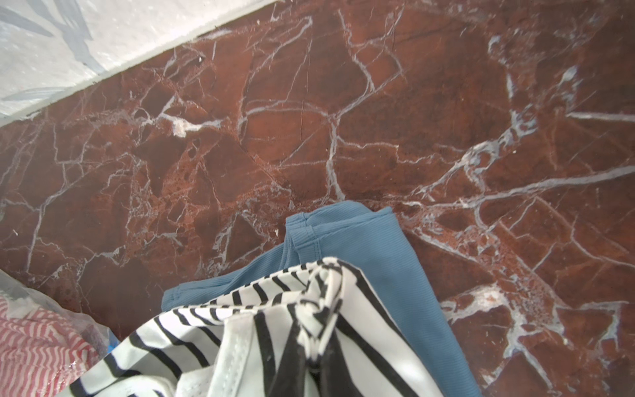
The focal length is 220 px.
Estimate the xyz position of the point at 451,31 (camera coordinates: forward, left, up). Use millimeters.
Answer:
(209, -133, 147)

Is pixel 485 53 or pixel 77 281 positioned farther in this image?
pixel 77 281

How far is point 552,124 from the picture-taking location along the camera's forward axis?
0.605 ft

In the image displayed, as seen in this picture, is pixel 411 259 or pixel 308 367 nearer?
pixel 308 367

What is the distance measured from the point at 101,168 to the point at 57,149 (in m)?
0.09

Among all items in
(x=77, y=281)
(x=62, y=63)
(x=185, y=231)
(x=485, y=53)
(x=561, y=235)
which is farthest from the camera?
(x=62, y=63)

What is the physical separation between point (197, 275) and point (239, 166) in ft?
0.39

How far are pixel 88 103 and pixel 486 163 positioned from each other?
0.47 m

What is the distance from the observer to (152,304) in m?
0.25

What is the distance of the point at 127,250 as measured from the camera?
261mm

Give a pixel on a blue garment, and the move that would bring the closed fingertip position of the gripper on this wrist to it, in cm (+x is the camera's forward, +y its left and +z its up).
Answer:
[361,257], offset (9.0, -4.2, 0.6)

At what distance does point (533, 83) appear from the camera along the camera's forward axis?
0.625 feet

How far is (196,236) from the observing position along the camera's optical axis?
24.4 centimetres

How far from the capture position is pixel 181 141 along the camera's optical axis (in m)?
0.26

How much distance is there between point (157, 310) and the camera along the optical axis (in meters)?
0.24

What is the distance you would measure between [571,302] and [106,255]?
45.4cm

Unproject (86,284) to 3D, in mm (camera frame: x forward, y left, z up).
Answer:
(269, 269, -95)

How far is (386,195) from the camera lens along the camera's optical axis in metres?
0.21
